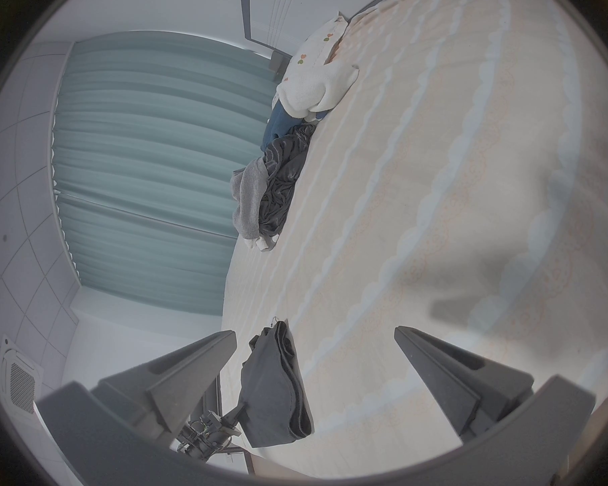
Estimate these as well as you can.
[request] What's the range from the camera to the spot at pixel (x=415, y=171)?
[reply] Roughly 13 cm from the viewpoint.
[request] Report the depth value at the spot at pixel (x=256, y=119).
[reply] It's 124 cm away.
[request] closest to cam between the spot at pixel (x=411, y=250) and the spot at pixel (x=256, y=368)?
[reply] The spot at pixel (x=411, y=250) is in front.
